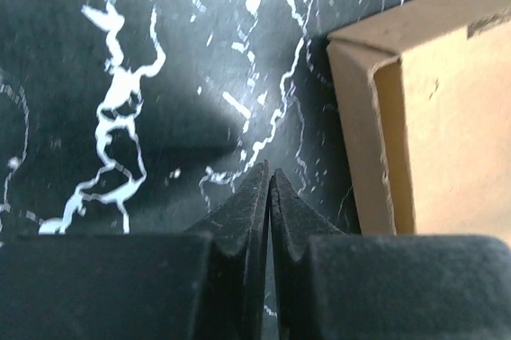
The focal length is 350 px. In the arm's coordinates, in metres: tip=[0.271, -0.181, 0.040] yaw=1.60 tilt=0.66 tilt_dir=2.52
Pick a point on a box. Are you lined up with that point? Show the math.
Box: pixel (460, 111)
Where the gripper would land if lowered straight down: (247, 152)
Error right in the picture ~ 0.071 m
Error up in the picture ~ 0.027 m
Picture right, in the arm's axes = (cos(yaw), sin(yaw)) = (cos(1.60), sin(1.60)) = (-0.029, 1.000)
Picture up, in the arm's axes = (-sin(yaw), cos(yaw)) = (-1.000, -0.029)
Move = error right * picture right + error up * picture up = 0.071 * (-0.029, 1.000) + 0.027 * (-1.000, -0.029) = (-0.029, 0.070) m
Target = tip + move = (0.271, -0.181) + (-0.029, 0.070) = (0.242, -0.111) m
Length of the move = sqrt((-0.029)**2 + 0.070**2) = 0.076 m
Lined up (within 0.02 m)? 0.076 >= 0.02, so no
